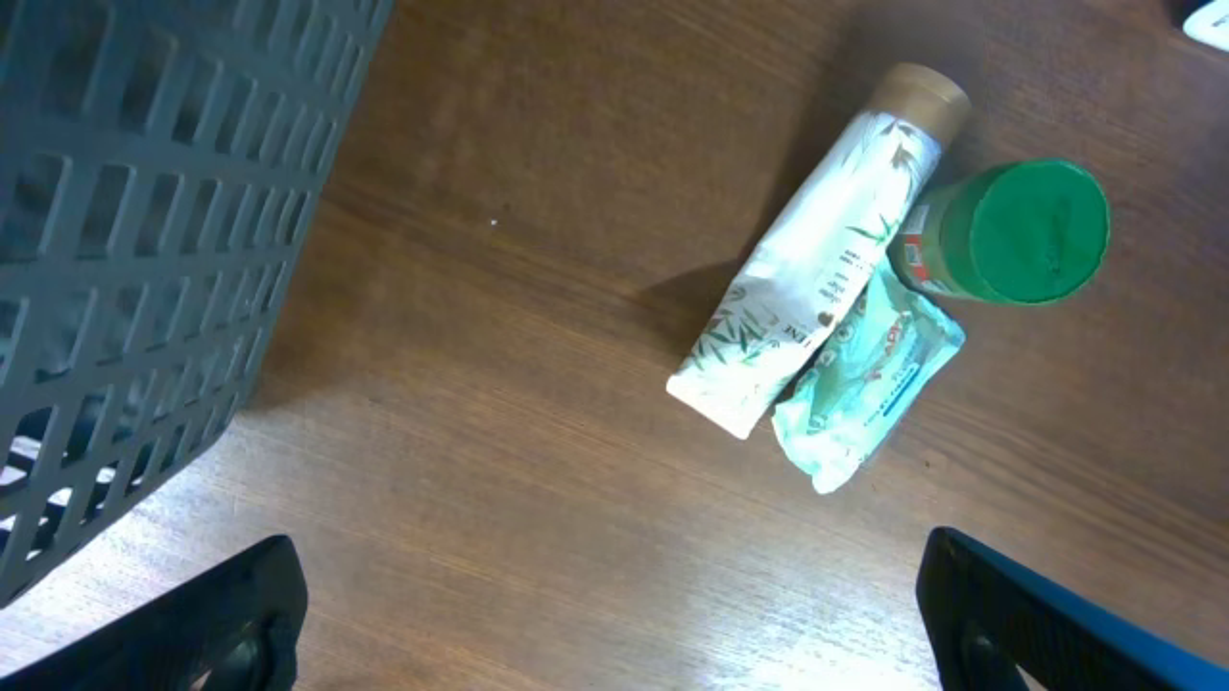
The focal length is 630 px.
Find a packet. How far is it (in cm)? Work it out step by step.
Location: (897, 338)
Edge pixels: (791, 459), (925, 298)
Span in the image = √((925 − 791)² + (459 − 298)²) = 209 px
Physical span ≈ 11.8 cm
Depth = focal length × physical span / span in the image = 630 × 11.8 / 209 = 35.6 cm
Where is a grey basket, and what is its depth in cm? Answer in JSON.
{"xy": [177, 98], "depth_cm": 17.7}
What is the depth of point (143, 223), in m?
0.187
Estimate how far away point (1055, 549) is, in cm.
39.5
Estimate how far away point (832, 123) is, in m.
0.350
